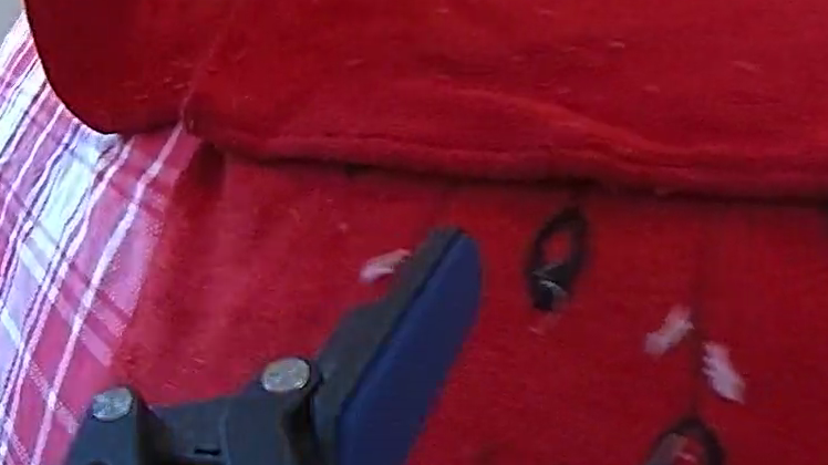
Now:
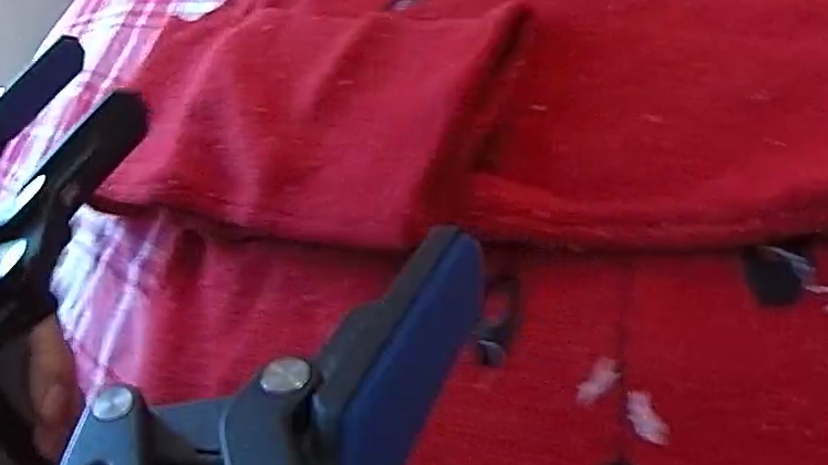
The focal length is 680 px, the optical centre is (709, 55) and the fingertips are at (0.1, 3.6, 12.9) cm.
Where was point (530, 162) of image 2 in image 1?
[608, 100]
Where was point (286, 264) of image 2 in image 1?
[320, 188]
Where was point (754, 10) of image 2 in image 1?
out of view
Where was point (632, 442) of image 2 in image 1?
[706, 397]
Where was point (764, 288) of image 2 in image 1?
out of view
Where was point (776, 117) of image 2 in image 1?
out of view
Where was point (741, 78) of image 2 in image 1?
out of view
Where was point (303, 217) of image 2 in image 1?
[345, 140]
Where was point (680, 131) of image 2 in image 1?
[775, 80]
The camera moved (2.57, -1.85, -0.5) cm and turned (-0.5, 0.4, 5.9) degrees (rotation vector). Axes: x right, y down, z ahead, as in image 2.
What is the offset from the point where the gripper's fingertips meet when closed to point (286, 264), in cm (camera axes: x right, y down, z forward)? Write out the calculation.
Match in image 1: (320, 188)
Lens distortion: too large to triangulate
Depth ≈ 20.3 cm
Right of the camera ≈ -15.3 cm
Down from the camera ≈ 7.6 cm
From the fingertips = (right, down, depth) − fingertips = (-15.3, 7.6, 20.3) − (0.1, 3.6, 12.9) = (-15.4, 4.0, 7.4) cm
If I closed now, would that point be between the fingertips? no
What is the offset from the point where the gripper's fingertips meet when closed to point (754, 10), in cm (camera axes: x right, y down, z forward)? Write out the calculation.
Match in image 1: out of view, so can't triangulate
Depth ≈ 21.8 cm
Right of the camera = (x − centre x) × depth ÷ focal length = (754 − 709) × 21.8 ÷ 680 = 1.4 cm
Down from the camera = (y − centre y) × depth ÷ focal length = (10 − 55) × 21.8 ÷ 680 = -1.4 cm
From the fingertips = (right, down, depth) − fingertips = (1.4, -1.4, 21.8) − (0.1, 3.6, 12.9) = (1.3, -5.0, 8.9) cm
If I closed now, would that point be between the fingertips? no
